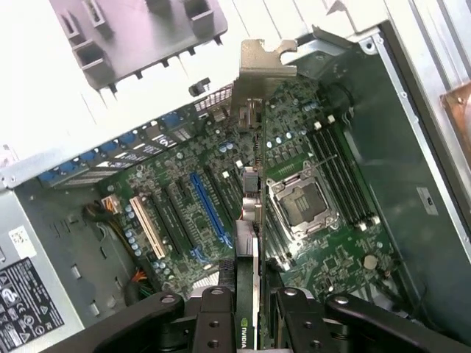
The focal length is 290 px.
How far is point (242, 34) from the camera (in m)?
0.403
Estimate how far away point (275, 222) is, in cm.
39.0
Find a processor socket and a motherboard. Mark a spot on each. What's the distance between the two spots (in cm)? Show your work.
Processor socket: pixel (303, 207), depth ≈ 39.1 cm
Motherboard: pixel (175, 204), depth ≈ 38.4 cm
Difference across the image ≈ 17.1 cm
Depth difference = 39.1 - 38.4 = 0.7 cm
Straight-line distance = √(difference across the image² + depth difference²) = √(17.1² + 0.7²) = 17.1 cm
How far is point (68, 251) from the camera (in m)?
0.266
